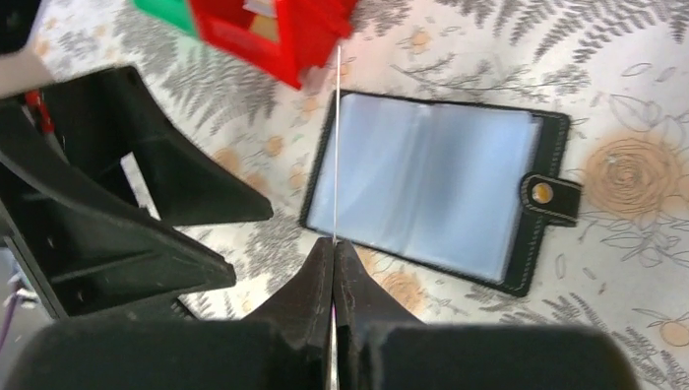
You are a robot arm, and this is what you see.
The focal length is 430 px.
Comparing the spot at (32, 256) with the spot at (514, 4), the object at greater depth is the spot at (514, 4).
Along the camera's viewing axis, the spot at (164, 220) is 26.1cm out.
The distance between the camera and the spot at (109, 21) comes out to 50.2cm.
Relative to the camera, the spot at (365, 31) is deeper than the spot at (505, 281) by 8.2cm.
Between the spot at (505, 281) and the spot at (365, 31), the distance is 20.1cm.
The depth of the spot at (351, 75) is 31.5cm.
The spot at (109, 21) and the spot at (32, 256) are 42.8cm apart.
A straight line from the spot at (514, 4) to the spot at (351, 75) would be 11.6cm long.
